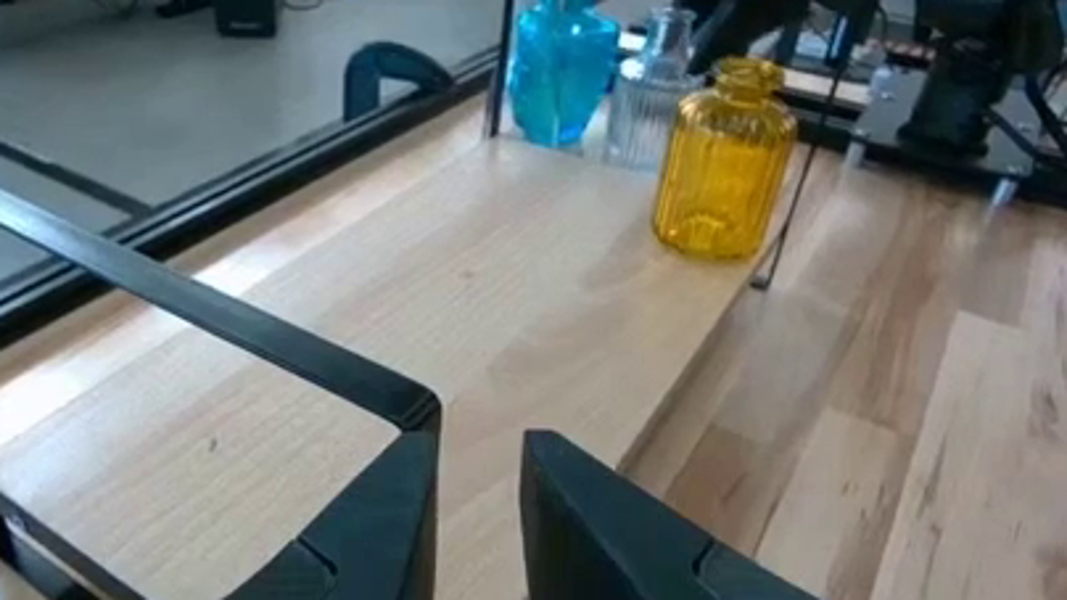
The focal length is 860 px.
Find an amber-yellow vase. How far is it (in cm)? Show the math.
Position in the image: (735, 128)
Edge pixels: (698, 253), (757, 59)
Span in the image = sqrt((757 - 698)^2 + (253 - 59)^2) = 203 px
True span: about 10.3 cm
Distance = focal length * true span / span in the image = 860 * 10.3 / 203 = 43.6 cm
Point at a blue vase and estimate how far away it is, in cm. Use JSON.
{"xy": [566, 35], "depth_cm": 63.1}
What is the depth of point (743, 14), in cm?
53.3
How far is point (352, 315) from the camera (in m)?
0.407
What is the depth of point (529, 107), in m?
0.669
